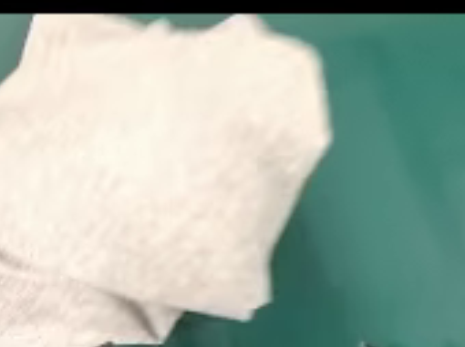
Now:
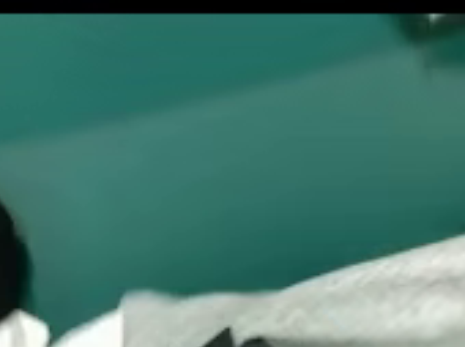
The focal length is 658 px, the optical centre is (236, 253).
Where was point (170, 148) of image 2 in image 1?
out of view
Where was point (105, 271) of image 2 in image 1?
out of view
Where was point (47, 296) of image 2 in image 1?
out of view
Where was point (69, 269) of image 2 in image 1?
out of view
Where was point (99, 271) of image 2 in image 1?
out of view
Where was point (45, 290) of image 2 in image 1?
out of view
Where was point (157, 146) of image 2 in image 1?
out of view
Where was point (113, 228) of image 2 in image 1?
out of view
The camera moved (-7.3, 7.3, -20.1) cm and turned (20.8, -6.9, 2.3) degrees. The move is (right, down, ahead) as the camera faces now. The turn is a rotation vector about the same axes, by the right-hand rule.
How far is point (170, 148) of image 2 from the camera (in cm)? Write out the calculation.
Match in image 1: out of view, so can't triangulate
Depth by eye ≈ 68.3 cm
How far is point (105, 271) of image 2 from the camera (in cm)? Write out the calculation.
Match in image 1: out of view, so can't triangulate
Depth by eye ≈ 60.4 cm
